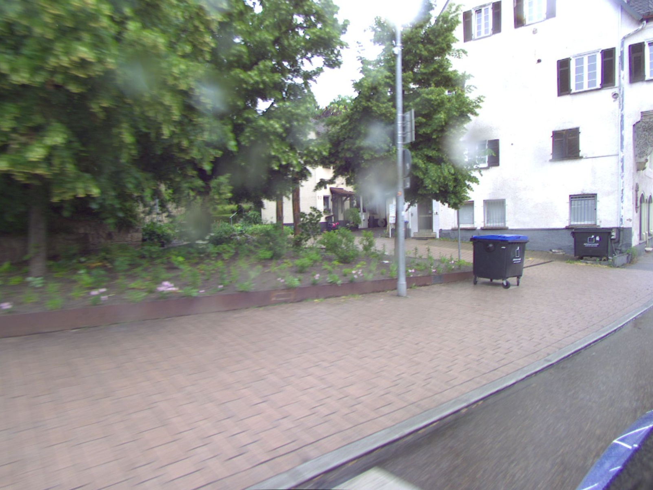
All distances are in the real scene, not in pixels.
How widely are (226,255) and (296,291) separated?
9.87 ft

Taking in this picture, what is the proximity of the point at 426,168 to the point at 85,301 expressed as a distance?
29.5 feet

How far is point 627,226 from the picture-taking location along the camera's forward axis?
55.7 ft

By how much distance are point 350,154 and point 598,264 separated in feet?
33.7

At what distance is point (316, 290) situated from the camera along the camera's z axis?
7968 mm

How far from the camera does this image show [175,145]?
681 centimetres

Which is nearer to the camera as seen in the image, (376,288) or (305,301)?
(305,301)

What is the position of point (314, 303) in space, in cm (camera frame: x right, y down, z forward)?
(-24, 104, 754)

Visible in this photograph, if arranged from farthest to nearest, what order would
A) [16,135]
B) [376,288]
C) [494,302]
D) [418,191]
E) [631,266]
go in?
[631,266]
[418,191]
[376,288]
[494,302]
[16,135]

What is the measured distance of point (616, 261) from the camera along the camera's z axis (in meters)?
15.4

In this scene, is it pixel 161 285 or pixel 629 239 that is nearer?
pixel 161 285

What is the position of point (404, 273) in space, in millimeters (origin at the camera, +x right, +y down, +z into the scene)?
(1895, 670, 10057)

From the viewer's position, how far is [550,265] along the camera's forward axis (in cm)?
1455

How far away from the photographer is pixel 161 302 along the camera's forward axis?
5908 mm

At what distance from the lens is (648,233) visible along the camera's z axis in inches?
814

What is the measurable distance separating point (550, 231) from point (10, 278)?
762 inches

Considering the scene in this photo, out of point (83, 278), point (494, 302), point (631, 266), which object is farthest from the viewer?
point (631, 266)

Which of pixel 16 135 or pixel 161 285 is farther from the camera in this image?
pixel 161 285

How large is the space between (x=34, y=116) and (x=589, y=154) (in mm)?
19472

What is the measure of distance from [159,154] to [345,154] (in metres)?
6.18

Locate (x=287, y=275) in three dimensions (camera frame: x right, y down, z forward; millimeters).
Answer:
(-823, 613, 8463)

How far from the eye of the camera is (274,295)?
7333 mm

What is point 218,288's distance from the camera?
6643 millimetres
